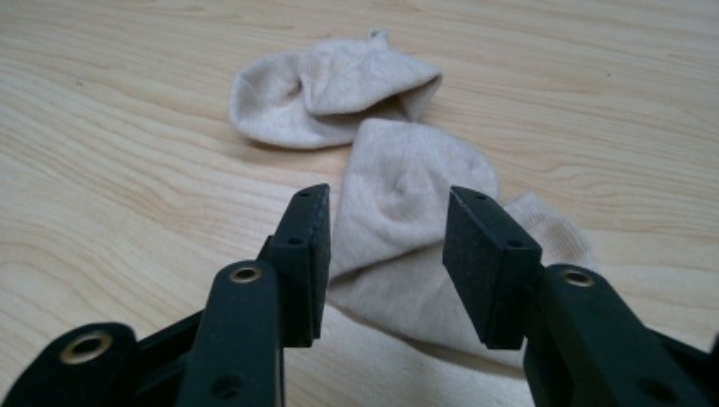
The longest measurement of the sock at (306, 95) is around 10.5 cm.
